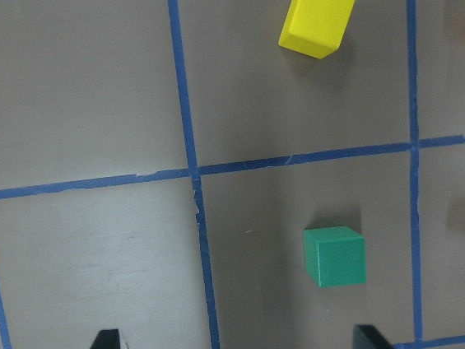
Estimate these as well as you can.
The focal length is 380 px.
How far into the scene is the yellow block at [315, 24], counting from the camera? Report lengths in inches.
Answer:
13.7 in
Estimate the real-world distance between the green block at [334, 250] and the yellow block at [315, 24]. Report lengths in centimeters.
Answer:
21.6 cm
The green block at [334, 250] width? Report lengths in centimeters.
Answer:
6.2 cm
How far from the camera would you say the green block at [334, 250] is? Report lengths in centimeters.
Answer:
38.2 cm
